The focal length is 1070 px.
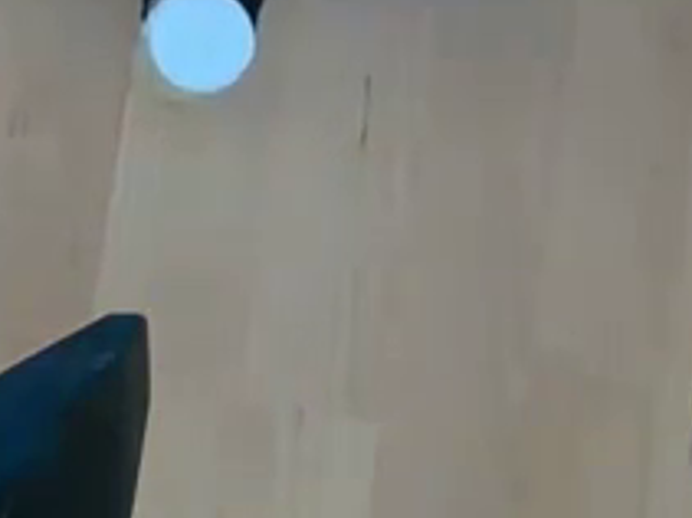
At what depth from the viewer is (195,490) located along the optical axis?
32.8 centimetres

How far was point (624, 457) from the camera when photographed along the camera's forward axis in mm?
358

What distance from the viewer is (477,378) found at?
1.138 ft

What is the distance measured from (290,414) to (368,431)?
0.085 ft

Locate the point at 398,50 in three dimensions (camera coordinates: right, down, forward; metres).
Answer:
(0.017, -0.068, 0.341)

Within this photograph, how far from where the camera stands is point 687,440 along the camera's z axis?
0.363 meters

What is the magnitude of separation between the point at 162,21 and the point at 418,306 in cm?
13.0

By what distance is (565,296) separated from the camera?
13.92 inches

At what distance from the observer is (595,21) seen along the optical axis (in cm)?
35.5

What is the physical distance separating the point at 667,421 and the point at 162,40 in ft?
0.698

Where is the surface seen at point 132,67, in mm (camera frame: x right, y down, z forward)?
(-66, -59, 322)

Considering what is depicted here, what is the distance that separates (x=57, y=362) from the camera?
0.303ft

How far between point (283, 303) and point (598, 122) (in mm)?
122

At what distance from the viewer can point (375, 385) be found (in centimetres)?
34.0

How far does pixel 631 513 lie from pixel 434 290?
0.329 feet

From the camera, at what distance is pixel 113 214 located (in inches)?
12.66

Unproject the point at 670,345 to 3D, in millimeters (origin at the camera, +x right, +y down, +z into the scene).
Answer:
(109, 29, 362)
